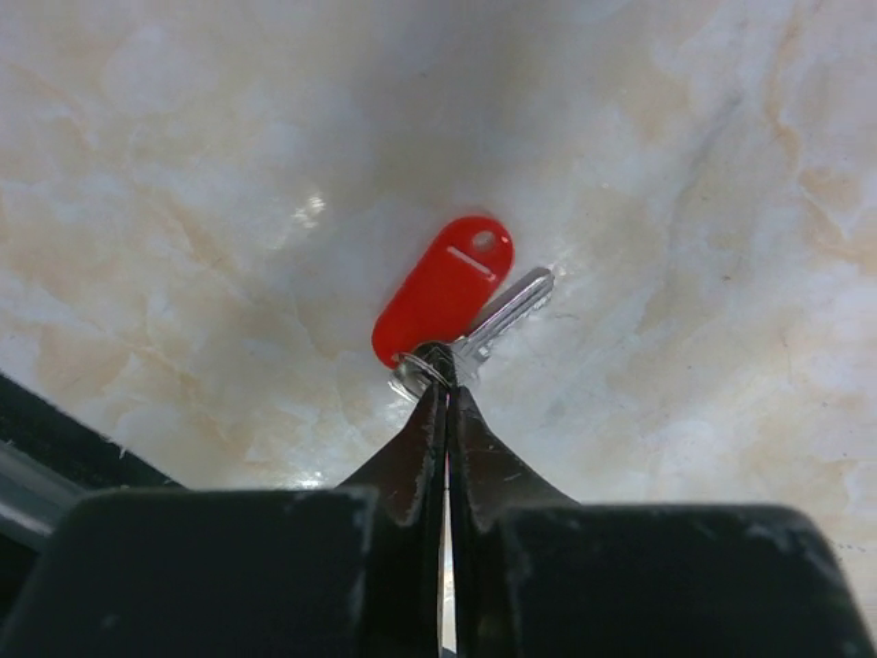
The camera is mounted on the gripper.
Q1. Grasp planning: width of the red key in cm? Return JSON.
A1. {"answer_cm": 2.0}

Q2. Estimate the actual length of the red key. (in cm) Return JSON.
A2. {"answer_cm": 4.9}

Q3. Give the depth of the red key relative to the camera. (in cm) Return JSON.
A3. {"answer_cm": 13.7}

